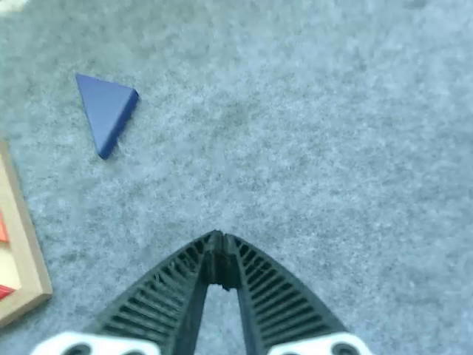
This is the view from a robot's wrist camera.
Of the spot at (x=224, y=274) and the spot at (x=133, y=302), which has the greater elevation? It's the spot at (x=133, y=302).
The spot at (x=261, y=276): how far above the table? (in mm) It's 66 mm up.
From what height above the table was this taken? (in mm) The camera is at 170 mm.
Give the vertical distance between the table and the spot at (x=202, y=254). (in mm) It's 61 mm up.
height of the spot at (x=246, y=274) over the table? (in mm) It's 63 mm up.
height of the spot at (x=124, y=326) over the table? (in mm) It's 88 mm up.
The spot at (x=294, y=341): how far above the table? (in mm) Its height is 82 mm.
